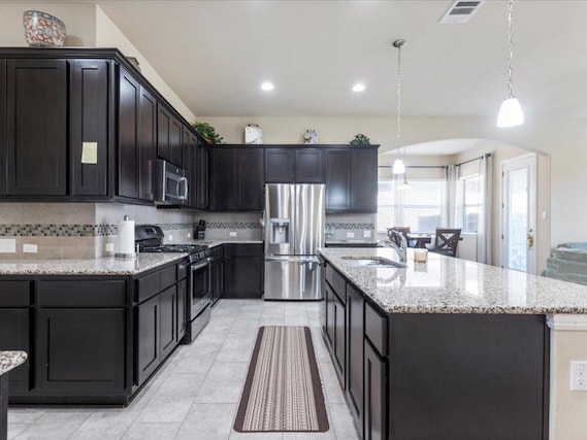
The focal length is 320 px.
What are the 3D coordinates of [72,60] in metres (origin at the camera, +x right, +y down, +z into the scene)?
(-1.60, -1.16, 2.23)

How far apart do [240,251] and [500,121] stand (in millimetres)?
3649

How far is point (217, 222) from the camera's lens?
17.5 ft

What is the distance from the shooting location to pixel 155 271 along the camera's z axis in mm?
2281

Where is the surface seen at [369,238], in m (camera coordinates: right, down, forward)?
(1.26, 0.31, 5.34)

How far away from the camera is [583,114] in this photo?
5.45 metres

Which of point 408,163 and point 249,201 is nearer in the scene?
point 249,201

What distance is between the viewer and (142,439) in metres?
1.72

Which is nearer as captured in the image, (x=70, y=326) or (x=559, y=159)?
(x=70, y=326)

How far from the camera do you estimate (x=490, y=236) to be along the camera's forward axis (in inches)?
283

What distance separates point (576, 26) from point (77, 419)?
16.4 feet

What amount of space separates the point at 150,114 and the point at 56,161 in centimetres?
90

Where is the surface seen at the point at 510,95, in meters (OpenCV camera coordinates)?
(1.39, -0.80, 2.11)

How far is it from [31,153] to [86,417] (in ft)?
6.06

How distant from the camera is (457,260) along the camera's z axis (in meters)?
2.57

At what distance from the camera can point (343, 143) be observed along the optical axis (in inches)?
209

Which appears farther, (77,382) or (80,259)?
(80,259)

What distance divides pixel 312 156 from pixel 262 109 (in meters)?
1.07

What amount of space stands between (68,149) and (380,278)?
2.32 metres

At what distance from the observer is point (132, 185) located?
253 cm

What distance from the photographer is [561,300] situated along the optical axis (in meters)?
1.30

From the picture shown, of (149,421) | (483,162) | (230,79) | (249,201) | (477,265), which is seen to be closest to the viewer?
(149,421)

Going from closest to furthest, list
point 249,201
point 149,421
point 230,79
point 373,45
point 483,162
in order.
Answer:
point 149,421
point 373,45
point 230,79
point 249,201
point 483,162
